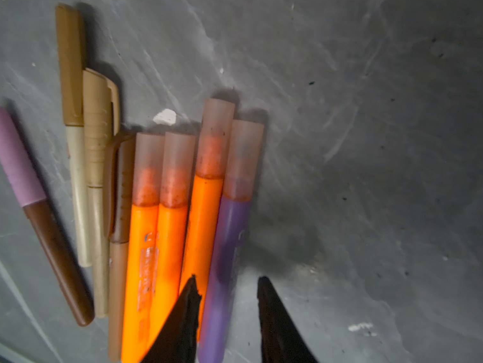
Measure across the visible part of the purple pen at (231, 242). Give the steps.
Physical size ≈ 1.4 cm
Edges: (214, 240), (242, 244)
Size in pixels = √((242 - 214)² + (244 - 240)²) = 28 px
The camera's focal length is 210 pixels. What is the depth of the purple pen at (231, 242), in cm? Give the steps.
Depth = focal length · physical size / size in pixels = 210 · 1.4 / 28 = 10.5 cm
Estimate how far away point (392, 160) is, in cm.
10.0
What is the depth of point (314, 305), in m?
0.116
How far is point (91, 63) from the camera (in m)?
0.121
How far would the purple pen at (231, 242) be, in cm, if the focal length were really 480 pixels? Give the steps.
Depth = focal length · physical size / size in pixels = 480 · 1.4 / 28 = 24.0 cm
